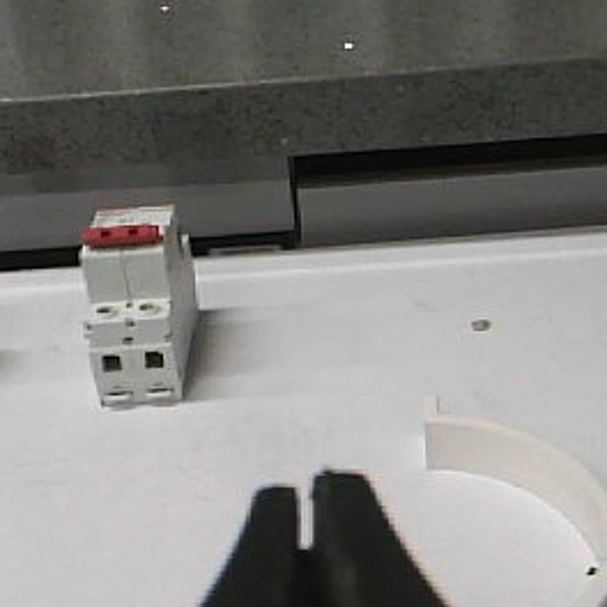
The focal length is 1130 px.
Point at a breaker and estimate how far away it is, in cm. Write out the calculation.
Pixel: (136, 251)
Endpoints: (134, 207), (146, 400)
Apparent span = √((146 − 134)² + (400 − 207)²) = 193 px
Real span ≈ 8.2 cm
Depth = focal length × real span / apparent span = 1130 × 8.2 / 193 = 48.0 cm
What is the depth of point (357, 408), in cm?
46.3
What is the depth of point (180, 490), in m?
0.426
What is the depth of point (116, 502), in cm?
42.4
